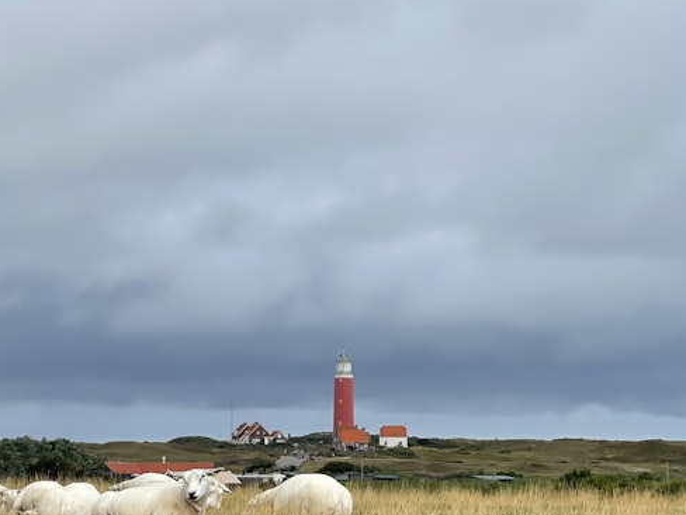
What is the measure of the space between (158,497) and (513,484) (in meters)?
19.8

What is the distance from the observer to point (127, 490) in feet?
83.7

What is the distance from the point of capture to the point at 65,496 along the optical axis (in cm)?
2548

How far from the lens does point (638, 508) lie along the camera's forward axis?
91.8 feet

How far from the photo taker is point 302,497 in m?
28.5

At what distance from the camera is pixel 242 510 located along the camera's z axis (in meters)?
28.2

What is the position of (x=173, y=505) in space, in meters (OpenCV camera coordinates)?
(-3.22, 4.72, 24.28)

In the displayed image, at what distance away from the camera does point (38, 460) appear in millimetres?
45278

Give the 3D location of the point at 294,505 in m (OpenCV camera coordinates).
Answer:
(-1.07, 5.48, 28.32)

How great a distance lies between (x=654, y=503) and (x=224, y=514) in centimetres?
1025

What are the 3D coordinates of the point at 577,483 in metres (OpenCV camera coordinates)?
(7.47, 7.24, 41.61)

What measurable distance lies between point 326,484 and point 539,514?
4968 mm

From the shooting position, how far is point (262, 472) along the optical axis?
2424 inches

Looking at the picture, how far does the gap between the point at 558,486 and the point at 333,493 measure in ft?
43.3

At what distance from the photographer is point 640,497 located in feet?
106

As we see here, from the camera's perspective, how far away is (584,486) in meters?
39.8
